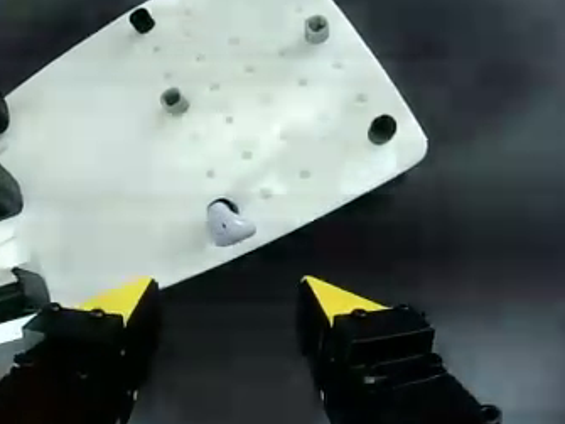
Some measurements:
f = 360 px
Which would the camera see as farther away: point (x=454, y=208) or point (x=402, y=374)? point (x=454, y=208)
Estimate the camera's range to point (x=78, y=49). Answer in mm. 181 mm
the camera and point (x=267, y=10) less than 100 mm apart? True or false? false
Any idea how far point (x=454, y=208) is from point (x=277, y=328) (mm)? 101 mm
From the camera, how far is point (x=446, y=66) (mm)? 167 mm
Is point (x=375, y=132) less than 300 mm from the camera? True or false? true
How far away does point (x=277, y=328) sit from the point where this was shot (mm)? 163 mm
